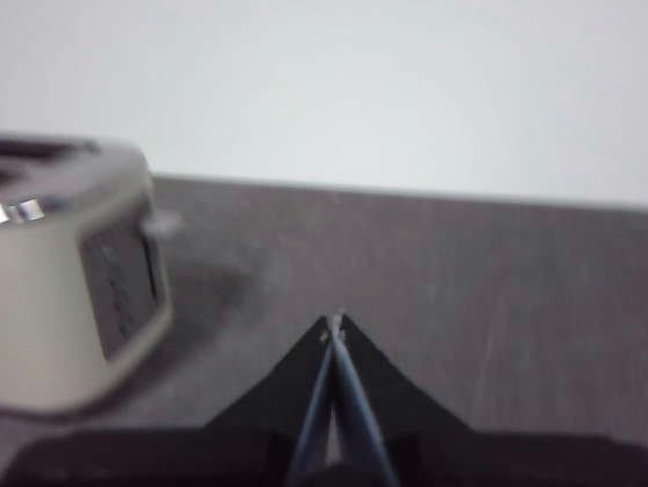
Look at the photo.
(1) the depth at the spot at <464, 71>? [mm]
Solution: Around 701 mm.
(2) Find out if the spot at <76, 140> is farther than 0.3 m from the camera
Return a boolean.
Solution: True
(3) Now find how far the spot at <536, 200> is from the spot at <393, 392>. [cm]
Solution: Around 73.8 cm.
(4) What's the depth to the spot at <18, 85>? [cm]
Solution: Roughly 84.7 cm.
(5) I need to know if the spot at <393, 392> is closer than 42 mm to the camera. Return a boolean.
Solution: False
